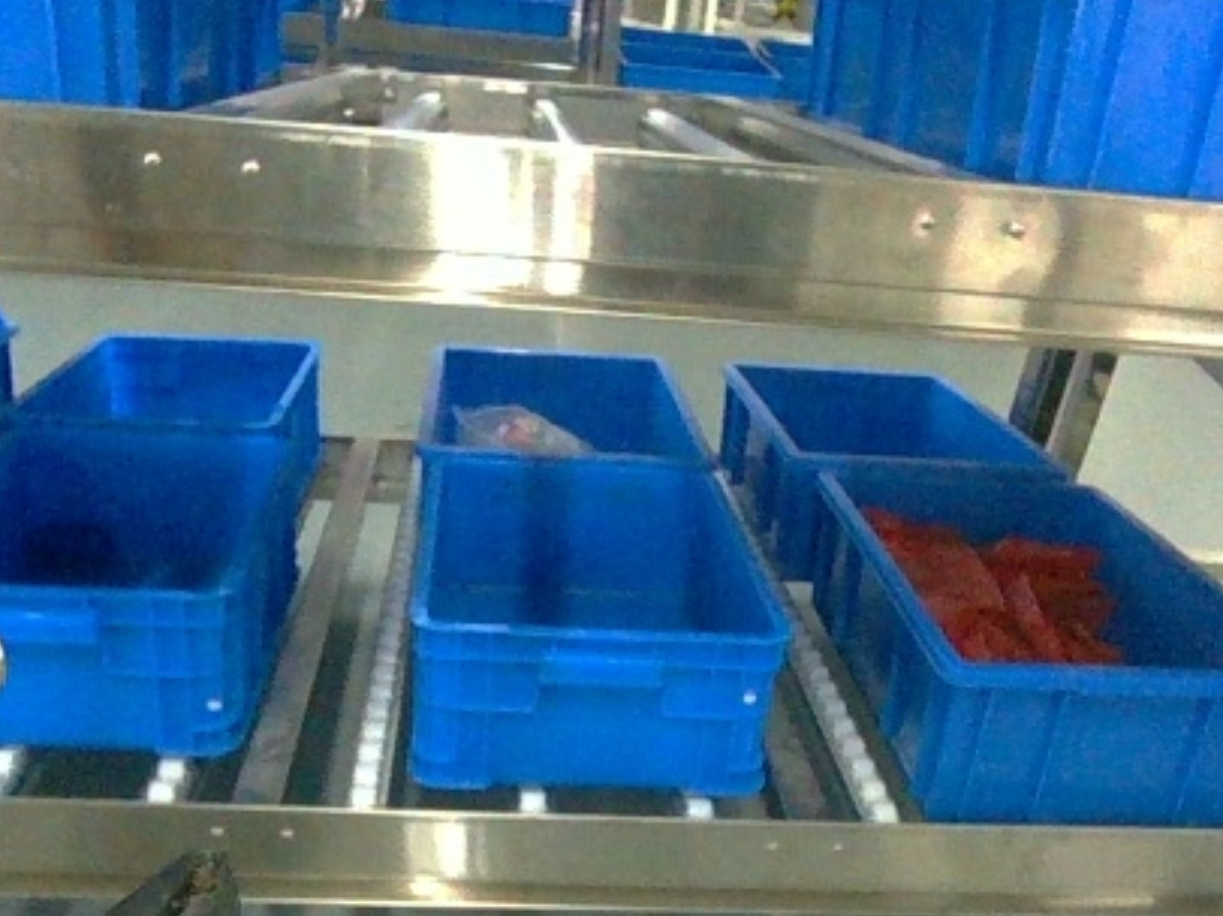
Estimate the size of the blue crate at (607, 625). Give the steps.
Actual size ≈ 31.4 cm
Edge pixels: (413, 621), (786, 629)
Size in the image = √((786 − 413)² + (629 − 621)²) = 373 px
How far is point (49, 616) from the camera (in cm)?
97.5
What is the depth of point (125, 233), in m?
0.704
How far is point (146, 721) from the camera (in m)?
1.035
